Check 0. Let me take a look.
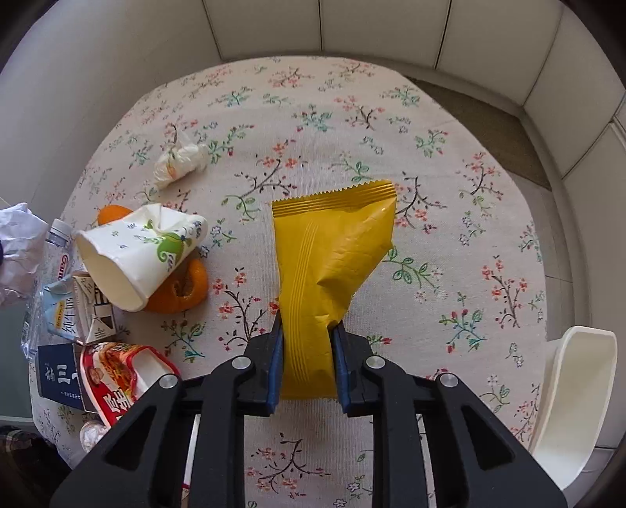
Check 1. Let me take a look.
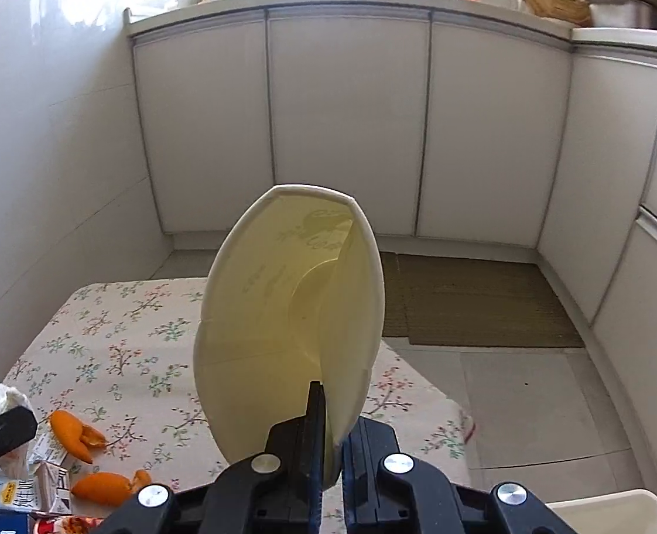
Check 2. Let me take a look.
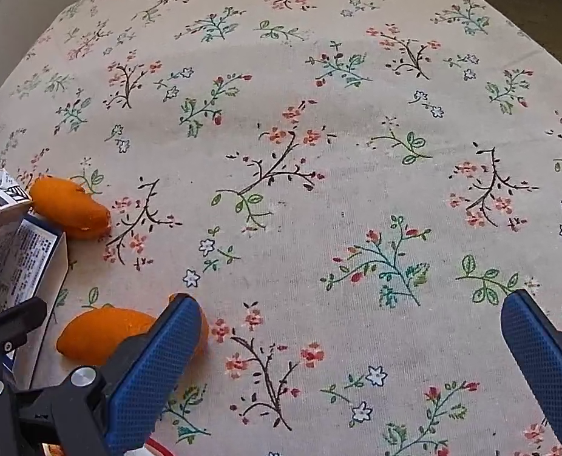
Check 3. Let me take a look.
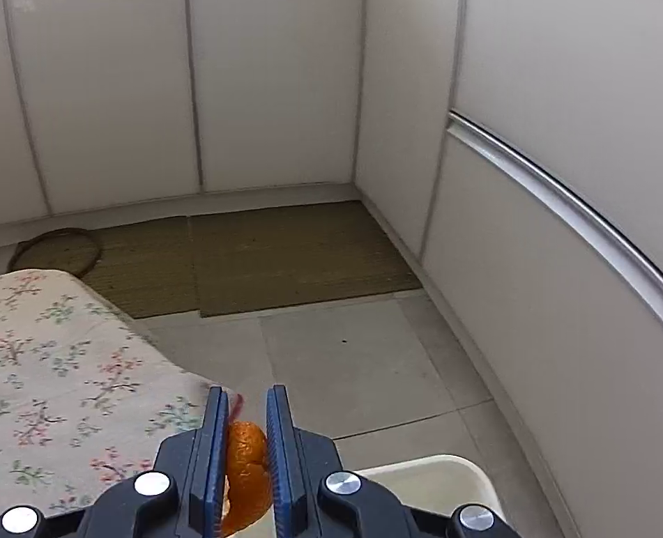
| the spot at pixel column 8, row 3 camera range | 0.591 m |
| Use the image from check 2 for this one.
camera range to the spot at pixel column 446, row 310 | 0.160 m |
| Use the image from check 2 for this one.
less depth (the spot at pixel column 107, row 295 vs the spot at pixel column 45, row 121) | the spot at pixel column 107, row 295 |
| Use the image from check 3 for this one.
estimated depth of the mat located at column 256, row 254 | 0.998 m |
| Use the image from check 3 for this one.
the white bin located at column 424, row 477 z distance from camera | 0.339 m |
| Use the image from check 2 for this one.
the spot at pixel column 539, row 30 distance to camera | 0.568 m |
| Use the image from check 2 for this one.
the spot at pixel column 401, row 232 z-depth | 0.179 m |
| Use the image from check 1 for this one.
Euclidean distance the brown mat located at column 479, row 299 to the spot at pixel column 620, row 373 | 0.445 m |
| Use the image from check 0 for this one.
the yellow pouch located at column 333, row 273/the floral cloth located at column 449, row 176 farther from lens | the floral cloth |
